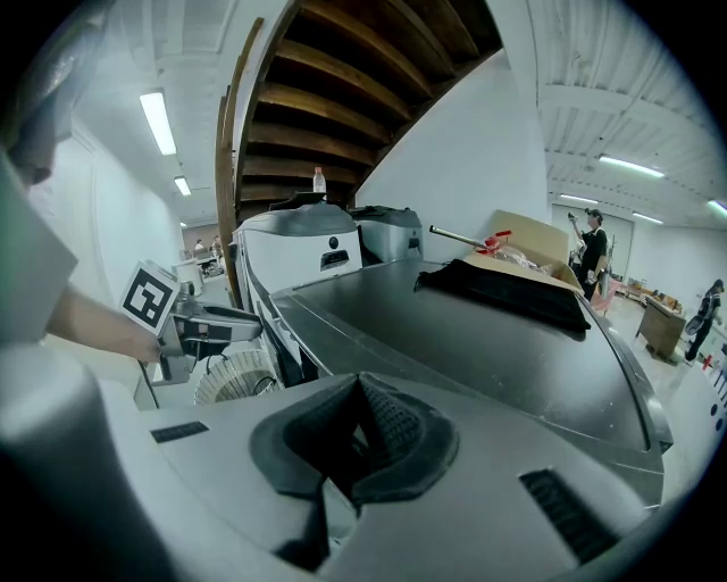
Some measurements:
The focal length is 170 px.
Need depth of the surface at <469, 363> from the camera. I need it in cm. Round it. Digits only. 15
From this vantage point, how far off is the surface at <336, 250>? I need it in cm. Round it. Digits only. 71
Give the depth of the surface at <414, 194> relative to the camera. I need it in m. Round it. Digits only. 1.37
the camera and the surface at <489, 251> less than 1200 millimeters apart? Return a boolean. True
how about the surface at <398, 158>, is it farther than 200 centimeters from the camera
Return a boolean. False
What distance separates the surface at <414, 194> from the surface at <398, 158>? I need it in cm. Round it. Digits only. 38
